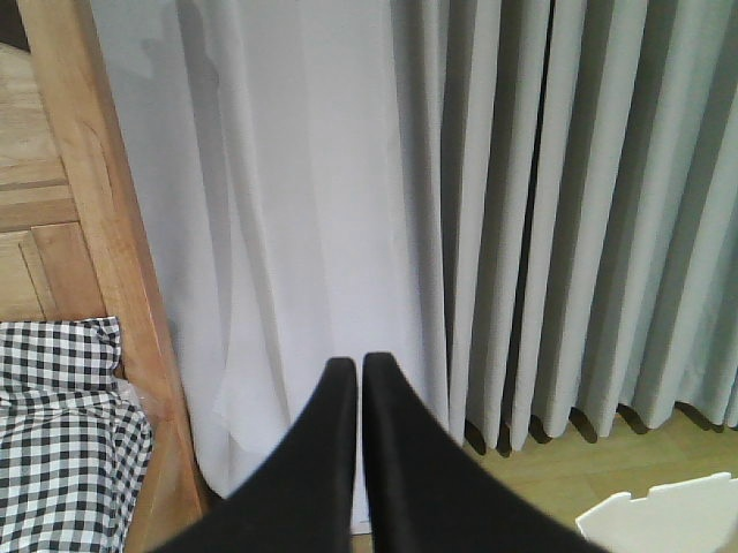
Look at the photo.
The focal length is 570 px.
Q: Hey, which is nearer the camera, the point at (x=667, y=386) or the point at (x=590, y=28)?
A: Between the point at (x=590, y=28) and the point at (x=667, y=386), the nearer to the camera turns out to be the point at (x=590, y=28).
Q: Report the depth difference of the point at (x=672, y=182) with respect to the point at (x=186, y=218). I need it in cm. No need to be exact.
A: The depth of the point at (x=672, y=182) exceeds that of the point at (x=186, y=218) by 20cm.
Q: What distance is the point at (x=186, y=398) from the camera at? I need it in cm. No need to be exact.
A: The range from the camera to the point at (x=186, y=398) is 94cm.
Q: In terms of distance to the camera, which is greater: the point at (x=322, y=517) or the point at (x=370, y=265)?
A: Between the point at (x=370, y=265) and the point at (x=322, y=517), the one that lies farther from the camera is the point at (x=370, y=265).
